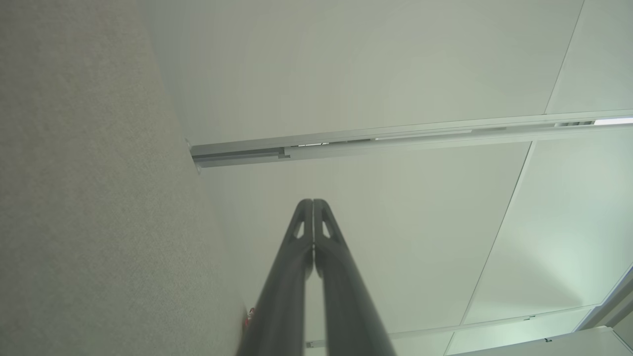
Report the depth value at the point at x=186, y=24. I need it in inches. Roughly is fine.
Close to 20 inches.

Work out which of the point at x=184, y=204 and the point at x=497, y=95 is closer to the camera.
The point at x=184, y=204 is in front.

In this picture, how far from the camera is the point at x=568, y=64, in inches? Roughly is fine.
24 inches from the camera.

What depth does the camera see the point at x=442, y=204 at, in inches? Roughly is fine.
It's roughly 32 inches from the lens.

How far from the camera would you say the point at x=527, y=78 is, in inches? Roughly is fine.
I'd say 25 inches.

